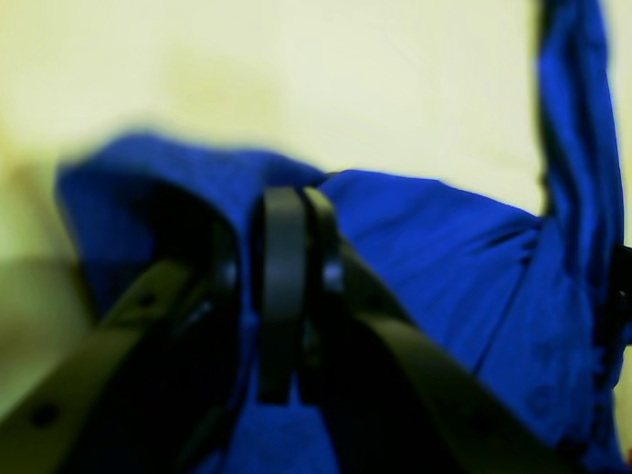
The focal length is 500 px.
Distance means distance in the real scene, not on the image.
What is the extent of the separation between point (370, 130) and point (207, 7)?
0.098 meters

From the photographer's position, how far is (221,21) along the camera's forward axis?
0.604 ft

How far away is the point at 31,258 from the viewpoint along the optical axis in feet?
0.458

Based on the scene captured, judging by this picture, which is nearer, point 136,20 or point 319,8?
point 136,20

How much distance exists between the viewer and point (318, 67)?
0.723 feet

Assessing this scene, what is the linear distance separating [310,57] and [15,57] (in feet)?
0.390

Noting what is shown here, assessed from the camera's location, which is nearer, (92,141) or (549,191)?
(92,141)

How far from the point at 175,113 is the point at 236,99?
0.090 feet

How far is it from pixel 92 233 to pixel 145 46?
2.55 inches

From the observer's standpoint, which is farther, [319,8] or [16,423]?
[319,8]

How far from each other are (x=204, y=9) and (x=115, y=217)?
83mm

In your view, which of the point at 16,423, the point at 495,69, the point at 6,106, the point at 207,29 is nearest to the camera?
the point at 16,423

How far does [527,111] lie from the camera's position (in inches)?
14.41

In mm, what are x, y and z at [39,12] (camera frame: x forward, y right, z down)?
(139, -80, -65)

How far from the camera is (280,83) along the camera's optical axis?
205 mm

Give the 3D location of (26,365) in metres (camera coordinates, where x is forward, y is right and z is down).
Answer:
(0.139, -0.086, 0.038)

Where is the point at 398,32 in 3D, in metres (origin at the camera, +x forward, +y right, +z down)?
(0.260, 0.041, -0.104)

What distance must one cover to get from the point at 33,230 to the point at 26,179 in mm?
15

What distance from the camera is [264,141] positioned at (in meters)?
0.201

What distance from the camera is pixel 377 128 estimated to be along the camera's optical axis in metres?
0.250

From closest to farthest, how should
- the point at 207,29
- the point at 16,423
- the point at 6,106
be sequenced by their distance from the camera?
1. the point at 16,423
2. the point at 6,106
3. the point at 207,29

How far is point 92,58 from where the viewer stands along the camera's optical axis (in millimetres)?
150

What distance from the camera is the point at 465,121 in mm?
309
